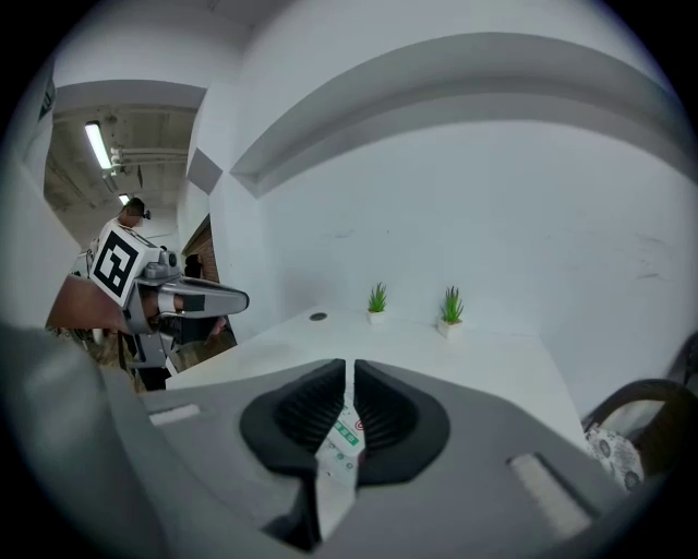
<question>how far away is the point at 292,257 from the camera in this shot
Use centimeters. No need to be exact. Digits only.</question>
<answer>76</answer>
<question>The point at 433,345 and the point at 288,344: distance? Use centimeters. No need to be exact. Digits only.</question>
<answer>40</answer>
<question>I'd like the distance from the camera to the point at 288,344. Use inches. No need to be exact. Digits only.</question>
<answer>18</answer>
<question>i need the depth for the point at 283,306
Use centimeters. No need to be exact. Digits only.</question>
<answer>92</answer>
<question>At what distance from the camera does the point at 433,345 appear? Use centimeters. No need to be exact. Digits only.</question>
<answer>38</answer>
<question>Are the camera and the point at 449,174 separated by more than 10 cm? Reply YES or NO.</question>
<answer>YES.</answer>
